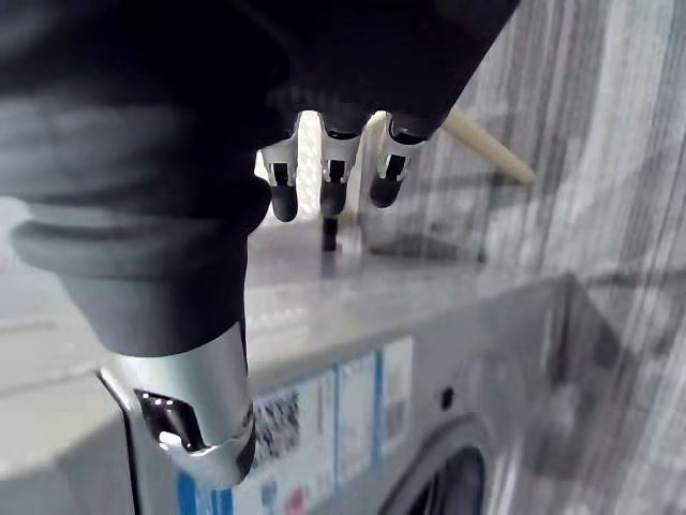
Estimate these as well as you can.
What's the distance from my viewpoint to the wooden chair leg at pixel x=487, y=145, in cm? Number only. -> 41.7
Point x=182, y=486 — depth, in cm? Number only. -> 12.5
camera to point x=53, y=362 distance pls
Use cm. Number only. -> 16.8
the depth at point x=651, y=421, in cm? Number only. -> 48.5
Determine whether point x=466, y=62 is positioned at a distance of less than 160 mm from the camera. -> Yep.
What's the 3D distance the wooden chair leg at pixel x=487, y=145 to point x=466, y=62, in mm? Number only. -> 390
